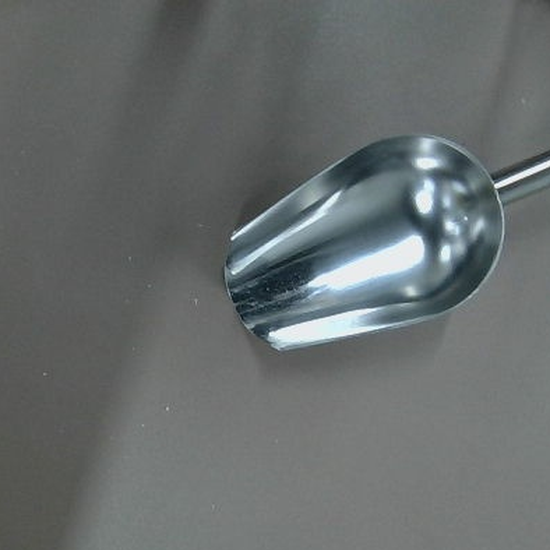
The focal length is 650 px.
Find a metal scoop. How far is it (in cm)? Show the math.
Pixel: (387, 238)
Opposite edges: (413, 136), (484, 278)
Size in the image = √((484 - 413)² + (278 - 136)²) = 159 px
Real size ≈ 8.3 cm
Depth = focal length · real size / size in the image = 650 · 8.3 / 159 = 33.9 cm
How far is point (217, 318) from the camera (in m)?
0.364
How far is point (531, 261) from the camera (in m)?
0.377
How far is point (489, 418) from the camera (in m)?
0.375
